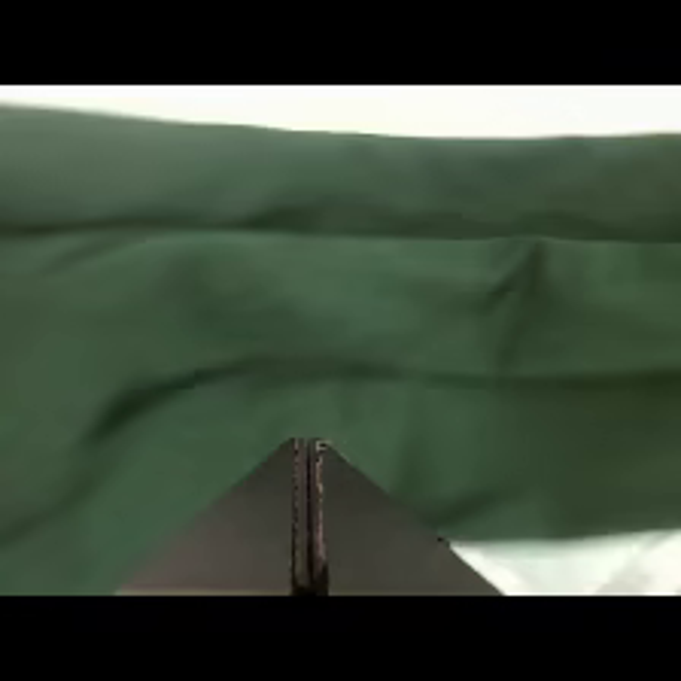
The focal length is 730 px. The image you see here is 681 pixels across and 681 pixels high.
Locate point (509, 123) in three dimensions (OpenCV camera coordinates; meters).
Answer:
(0.090, -0.108, 0.342)

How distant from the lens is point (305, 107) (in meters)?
0.28

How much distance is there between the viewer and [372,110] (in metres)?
0.30

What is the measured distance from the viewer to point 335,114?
28.8 cm

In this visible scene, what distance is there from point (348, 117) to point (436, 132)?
1.92 inches

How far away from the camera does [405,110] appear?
1.013 feet

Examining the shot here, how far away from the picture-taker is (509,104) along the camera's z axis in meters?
0.34

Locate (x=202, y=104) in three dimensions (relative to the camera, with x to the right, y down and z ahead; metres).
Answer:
(-0.040, -0.087, 0.255)

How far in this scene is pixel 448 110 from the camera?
1.058ft

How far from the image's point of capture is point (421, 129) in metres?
0.32

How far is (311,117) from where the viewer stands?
0.28 metres

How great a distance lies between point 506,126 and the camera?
34.1 cm

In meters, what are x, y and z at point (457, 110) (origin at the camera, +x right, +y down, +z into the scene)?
(0.062, -0.108, 0.325)
